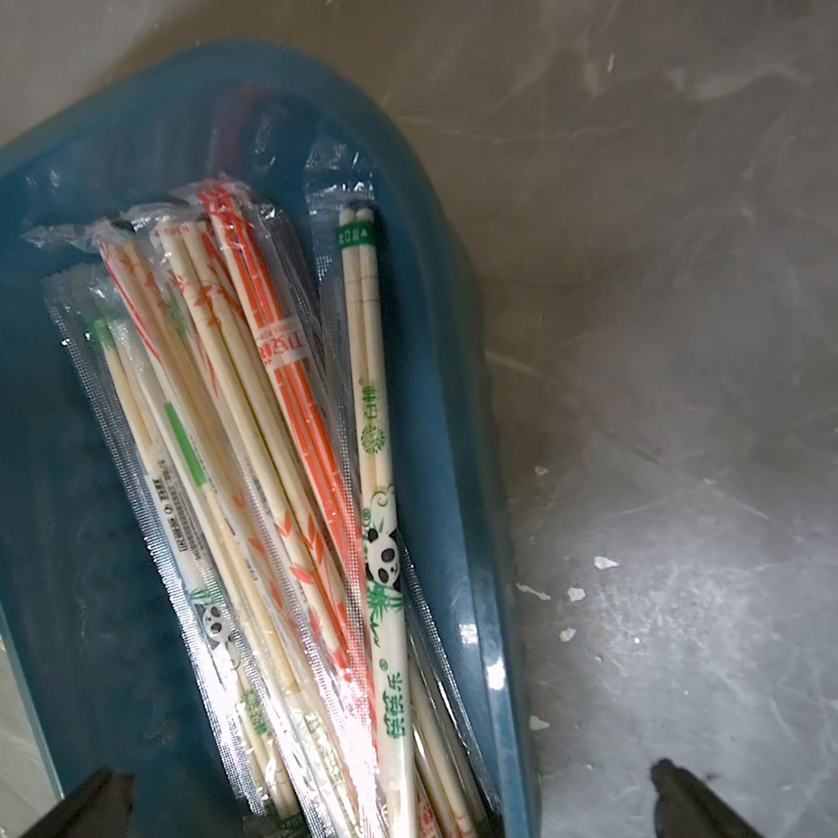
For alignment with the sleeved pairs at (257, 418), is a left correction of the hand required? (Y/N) Y
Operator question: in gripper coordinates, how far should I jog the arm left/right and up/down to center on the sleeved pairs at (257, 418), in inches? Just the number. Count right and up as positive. (-1.4, 1.2)
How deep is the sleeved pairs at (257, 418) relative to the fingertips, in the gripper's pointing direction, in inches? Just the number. 3.8
